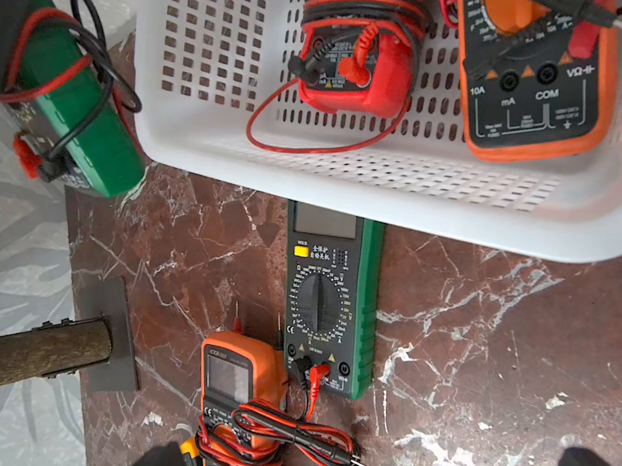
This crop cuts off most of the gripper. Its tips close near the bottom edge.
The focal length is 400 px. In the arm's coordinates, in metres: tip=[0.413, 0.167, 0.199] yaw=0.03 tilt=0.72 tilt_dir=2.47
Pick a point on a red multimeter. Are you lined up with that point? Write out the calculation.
Red multimeter: pixel (359, 6)
Where the gripper would land if lowered straight down: (535, 318)
Gap right in the picture ≈ -0.086 m
Gap up in the picture ≈ 0.176 m
Picture right, in the arm's axes = (cos(yaw), sin(yaw)) = (cos(0.03), sin(0.03)) = (1.000, 0.030)
Picture up, in the arm's axes = (-sin(yaw), cos(yaw)) = (-0.030, 1.000)
Move = gap right · picture right + gap up · picture up = -0.086 · (1.000, 0.030) + 0.176 · (-0.030, 1.000) = (-0.091, 0.173) m
New position = tip + move = (0.413, 0.167) + (-0.091, 0.173) = (0.322, 0.340) m
Length of the move = √((-0.091)² + 0.173²) = 0.195 m
Lined up (within 0.02 m)? 0.195 ≥ 0.02, so no
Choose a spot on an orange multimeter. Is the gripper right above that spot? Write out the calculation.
Orange multimeter: pixel (536, 55)
Where the gripper would land if lowered straight down: (535, 318)
Gap right in the picture ≈ 0.007 m
Gap up in the picture ≈ 0.138 m
Picture right, in the arm's axes = (cos(yaw), sin(yaw)) = (cos(0.03), sin(0.03)) = (1.000, 0.030)
Picture up, in the arm's axes = (-sin(yaw), cos(yaw)) = (-0.030, 1.000)
Move = gap right · picture right + gap up · picture up = 0.007 · (1.000, 0.030) + 0.138 · (-0.030, 1.000) = (0.003, 0.138) m
New position = tip + move = (0.413, 0.167) + (0.003, 0.138) = (0.416, 0.305) m
Length of the move = √(0.003² + 0.138²) = 0.138 m
Lined up (within 0.02 m)? 0.138 ≥ 0.02, so no
